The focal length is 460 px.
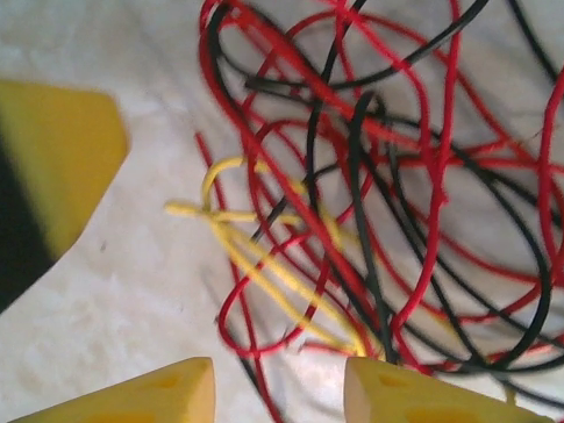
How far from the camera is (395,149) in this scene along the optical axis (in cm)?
17.1

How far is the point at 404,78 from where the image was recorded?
0.177 metres

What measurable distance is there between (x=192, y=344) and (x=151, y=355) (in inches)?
1.09

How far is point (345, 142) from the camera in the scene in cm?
17.9

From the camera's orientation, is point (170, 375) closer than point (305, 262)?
Yes

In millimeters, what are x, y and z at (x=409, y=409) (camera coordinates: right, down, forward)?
(20, 30, 70)

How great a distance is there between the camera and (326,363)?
197mm

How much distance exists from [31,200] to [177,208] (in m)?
0.139

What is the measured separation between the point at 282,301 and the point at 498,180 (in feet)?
0.324

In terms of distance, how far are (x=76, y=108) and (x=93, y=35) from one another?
7.10 inches

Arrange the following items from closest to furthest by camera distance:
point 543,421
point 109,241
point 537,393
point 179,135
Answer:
point 543,421 < point 537,393 < point 179,135 < point 109,241

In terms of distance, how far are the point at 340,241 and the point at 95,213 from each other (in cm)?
14.3

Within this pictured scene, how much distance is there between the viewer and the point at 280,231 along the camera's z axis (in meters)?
0.203

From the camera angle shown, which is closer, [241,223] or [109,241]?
[241,223]

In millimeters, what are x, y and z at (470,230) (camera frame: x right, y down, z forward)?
(70, 7, 170)

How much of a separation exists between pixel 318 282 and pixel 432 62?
0.097 metres

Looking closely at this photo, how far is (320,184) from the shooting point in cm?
19.4

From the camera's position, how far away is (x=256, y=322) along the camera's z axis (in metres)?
0.211

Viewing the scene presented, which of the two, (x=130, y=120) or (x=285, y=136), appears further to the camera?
(x=130, y=120)

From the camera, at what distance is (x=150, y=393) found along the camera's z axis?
7.4 cm

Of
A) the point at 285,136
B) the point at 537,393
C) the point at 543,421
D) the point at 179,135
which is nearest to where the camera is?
the point at 543,421

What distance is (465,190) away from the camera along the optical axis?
17.0cm

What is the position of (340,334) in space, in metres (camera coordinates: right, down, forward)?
(0.024, 0.051, 0.193)
